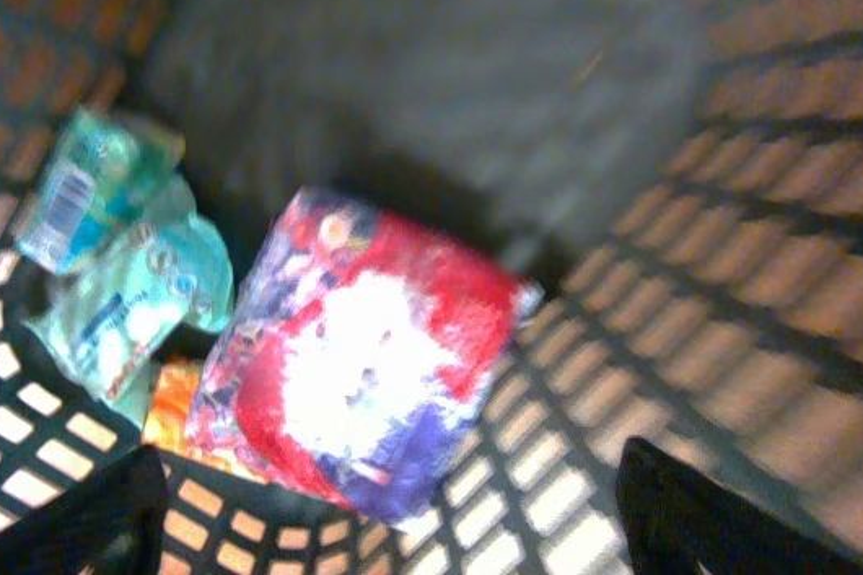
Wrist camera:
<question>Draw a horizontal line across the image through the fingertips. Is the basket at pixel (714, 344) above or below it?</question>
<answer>above</answer>
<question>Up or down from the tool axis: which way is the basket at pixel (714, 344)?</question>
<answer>down</answer>
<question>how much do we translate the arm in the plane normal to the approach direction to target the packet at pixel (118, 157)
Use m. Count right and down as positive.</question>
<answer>(-0.121, -0.020)</answer>
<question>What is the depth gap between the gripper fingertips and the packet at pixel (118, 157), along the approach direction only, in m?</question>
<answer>0.161</answer>
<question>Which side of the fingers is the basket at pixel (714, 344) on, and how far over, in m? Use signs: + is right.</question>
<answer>0.105</answer>
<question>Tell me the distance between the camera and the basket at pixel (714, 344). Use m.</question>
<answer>0.170</answer>
